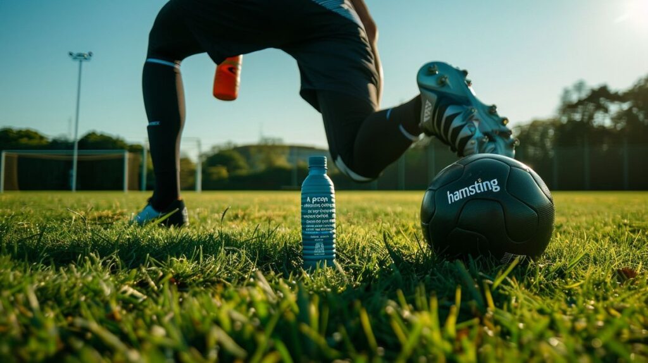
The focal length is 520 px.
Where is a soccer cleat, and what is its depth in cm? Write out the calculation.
Pixel: (461, 113)
Endpoints: (419, 72), (512, 156)
Span in pixels = sqrt((512 - 419)^2 + (156 - 72)^2) = 125 px
Physical span: about 25.3 cm
Depth = focal length * physical span / span in pixels = 520 * 25.3 / 125 = 105.2 cm
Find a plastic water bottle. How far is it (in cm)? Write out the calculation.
Pixel: (318, 216)
Endpoints: (317, 157), (319, 267)
Span in pixels = sqrt((319 - 317)^2 + (267 - 157)^2) = 110 px
Physical span: about 18.3 cm
Depth = focal length * physical span / span in pixels = 520 * 18.3 / 110 = 86.5 cm
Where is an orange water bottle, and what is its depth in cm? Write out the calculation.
Pixel: (228, 78)
Endpoints: (222, 100), (233, 57)
Span in pixels = sqrt((233 - 222)^2 + (100 - 57)^2) = 44 px
Physical span: about 12.2 cm
Depth = focal length * physical span / span in pixels = 520 * 12.2 / 44 = 144.2 cm
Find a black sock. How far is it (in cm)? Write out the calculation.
Pixel: (164, 127)
Endpoints: (161, 61), (166, 205)
Span in pixels = sqrt((166 - 161)^2 + (205 - 61)^2) = 144 px
Physical span: about 34.9 cm
Depth = focal length * physical span / span in pixels = 520 * 34.9 / 144 = 126.0 cm
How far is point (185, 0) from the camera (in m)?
1.182
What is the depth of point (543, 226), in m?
0.880
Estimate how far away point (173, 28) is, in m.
1.234
